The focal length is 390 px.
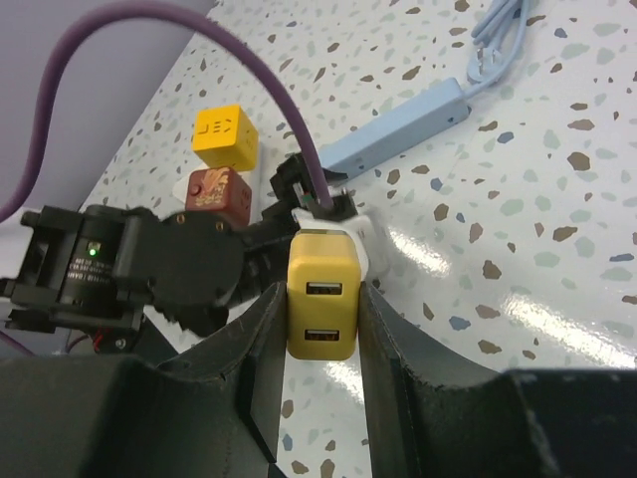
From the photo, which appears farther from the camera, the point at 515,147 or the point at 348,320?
the point at 515,147

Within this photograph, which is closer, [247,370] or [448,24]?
[247,370]

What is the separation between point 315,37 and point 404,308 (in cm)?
42.4

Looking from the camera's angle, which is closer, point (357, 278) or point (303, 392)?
point (357, 278)

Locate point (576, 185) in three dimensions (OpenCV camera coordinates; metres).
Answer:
(0.225, -0.053, 0.348)

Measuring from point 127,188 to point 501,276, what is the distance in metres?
0.608

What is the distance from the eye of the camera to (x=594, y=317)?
31.2cm

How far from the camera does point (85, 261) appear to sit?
25.2cm

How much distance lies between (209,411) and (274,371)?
0.044 m

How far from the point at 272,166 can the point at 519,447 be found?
52.1 cm

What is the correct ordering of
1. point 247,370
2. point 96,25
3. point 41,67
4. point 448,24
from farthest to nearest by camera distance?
point 41,67 > point 448,24 > point 96,25 > point 247,370

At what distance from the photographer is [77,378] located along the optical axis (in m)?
0.034

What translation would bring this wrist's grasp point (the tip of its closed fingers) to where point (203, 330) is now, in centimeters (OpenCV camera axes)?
(-8.0, 3.9, 11.1)

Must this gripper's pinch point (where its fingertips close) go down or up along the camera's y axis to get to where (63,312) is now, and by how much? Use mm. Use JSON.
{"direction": "down", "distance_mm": 24}

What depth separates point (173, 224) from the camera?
219 millimetres

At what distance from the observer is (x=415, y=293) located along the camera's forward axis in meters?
0.385

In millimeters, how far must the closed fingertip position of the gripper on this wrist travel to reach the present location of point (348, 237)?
24

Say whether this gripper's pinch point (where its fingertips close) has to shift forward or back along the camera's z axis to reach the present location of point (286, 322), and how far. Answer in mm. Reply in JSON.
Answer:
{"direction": "back", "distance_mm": 35}

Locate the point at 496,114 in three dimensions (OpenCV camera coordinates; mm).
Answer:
(177, -137, 406)

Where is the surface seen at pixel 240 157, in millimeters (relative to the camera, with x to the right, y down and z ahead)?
(-105, -107, 479)

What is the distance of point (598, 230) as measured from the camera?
329mm

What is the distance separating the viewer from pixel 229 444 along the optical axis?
0.213 ft

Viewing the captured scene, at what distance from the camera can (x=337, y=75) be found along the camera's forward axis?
52.8 centimetres

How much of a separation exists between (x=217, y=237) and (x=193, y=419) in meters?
0.183

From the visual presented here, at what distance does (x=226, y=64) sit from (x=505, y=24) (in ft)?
1.433

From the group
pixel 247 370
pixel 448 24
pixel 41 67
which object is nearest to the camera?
pixel 247 370

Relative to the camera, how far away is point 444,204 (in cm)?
40.0
